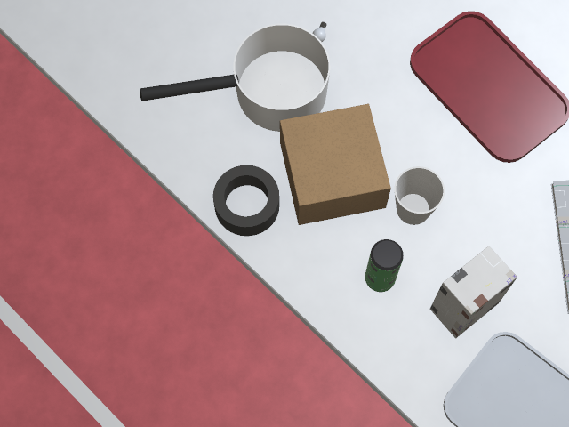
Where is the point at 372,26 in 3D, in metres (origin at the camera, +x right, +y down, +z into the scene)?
(0.165, -0.352, 2.009)

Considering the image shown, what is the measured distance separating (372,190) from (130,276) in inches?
35.16

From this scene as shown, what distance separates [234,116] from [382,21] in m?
0.339

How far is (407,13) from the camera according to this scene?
6.620 ft

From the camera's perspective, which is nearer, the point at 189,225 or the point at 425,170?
the point at 425,170

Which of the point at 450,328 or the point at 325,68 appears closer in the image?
the point at 450,328

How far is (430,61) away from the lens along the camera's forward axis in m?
1.980

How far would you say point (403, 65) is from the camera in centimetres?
198.0

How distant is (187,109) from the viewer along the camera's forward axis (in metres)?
1.950

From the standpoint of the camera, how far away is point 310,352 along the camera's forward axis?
2439mm

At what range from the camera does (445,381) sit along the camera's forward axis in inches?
70.05

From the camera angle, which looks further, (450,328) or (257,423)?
(257,423)

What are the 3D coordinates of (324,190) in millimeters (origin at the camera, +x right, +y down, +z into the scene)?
(66, -38, 1791)

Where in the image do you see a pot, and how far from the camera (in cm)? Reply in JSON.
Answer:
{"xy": [268, 76], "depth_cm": 196.8}

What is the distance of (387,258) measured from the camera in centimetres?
171.2

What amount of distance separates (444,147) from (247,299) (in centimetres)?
74.3

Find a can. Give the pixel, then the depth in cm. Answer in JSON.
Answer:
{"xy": [383, 265], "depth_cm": 170.8}

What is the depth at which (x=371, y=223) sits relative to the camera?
1.874m

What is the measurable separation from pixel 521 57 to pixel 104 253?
42.89 inches
